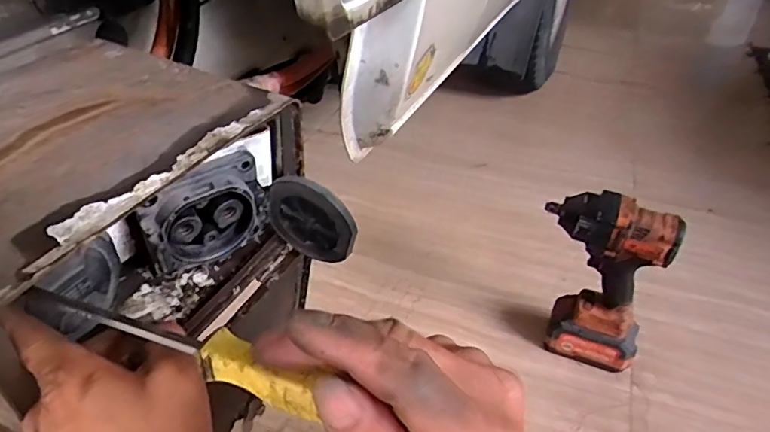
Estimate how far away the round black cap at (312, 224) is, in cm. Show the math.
Opposite edges: (271, 186), (352, 251)
Real span ≈ 8.1 cm
Apparent span = sqrt((352 - 271)^2 + (251 - 186)^2) = 104 px
Focal length ≈ 530 px
Distance = focal length * real span / apparent span = 530 * 8.1 / 104 = 41.3 cm
